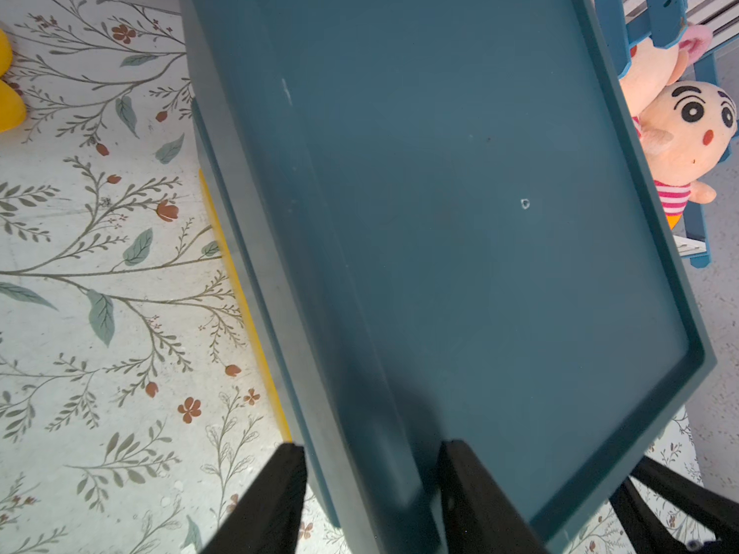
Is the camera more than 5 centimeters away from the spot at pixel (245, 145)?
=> yes
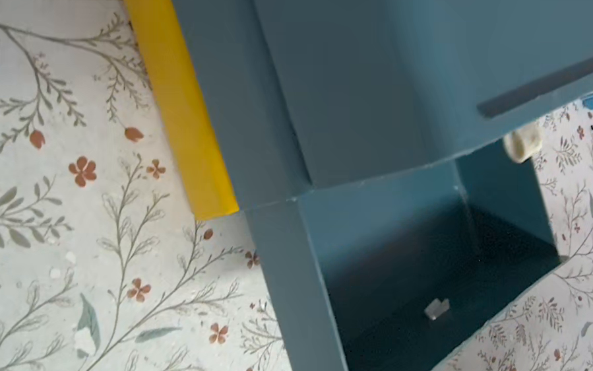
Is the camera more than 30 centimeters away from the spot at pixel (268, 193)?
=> no
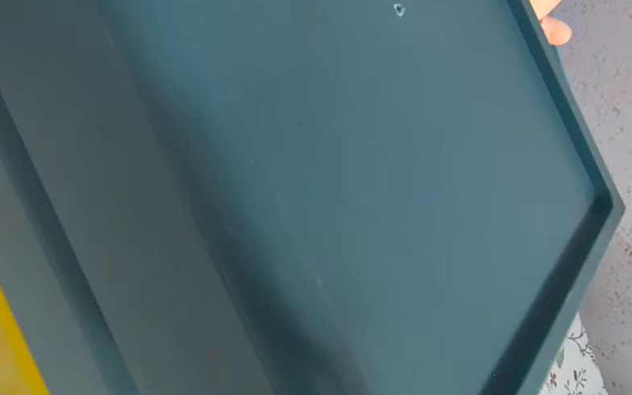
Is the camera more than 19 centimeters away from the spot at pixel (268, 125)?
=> no
